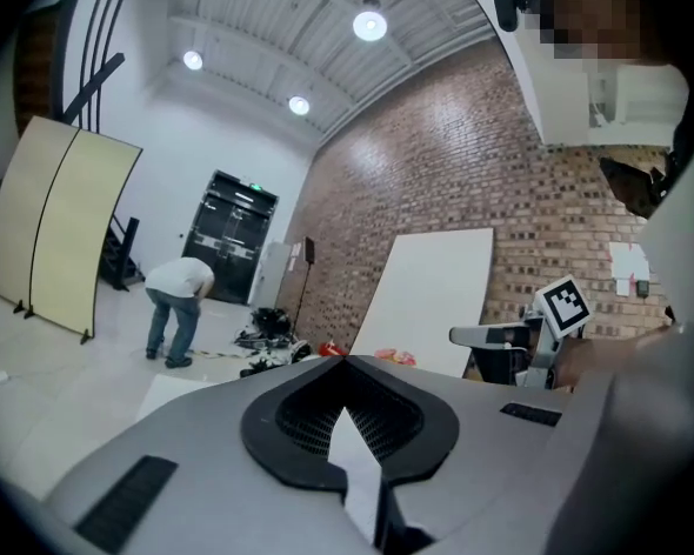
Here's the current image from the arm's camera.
Of the two, the spot at pixel (221, 136) and the spot at pixel (332, 281), the farther is the spot at pixel (221, 136).
The distance between the lens and the spot at pixel (258, 253) is 15.2 ft.
The distance separating the spot at pixel (393, 254) and the spot at pixel (258, 253) is roughly 13.8 ft.
The range from the camera to the spot at pixel (434, 268) is 4.2 ft.
The straight-line distance between the spot at pixel (221, 136) and the spot at pixel (332, 281) is 16.8 ft.
The spot at pixel (217, 175) is more remote from the camera than the spot at pixel (393, 254) by 6.4 ft.
From the spot at pixel (308, 332) to the spot at pixel (434, 268) it is 6.8 ft.
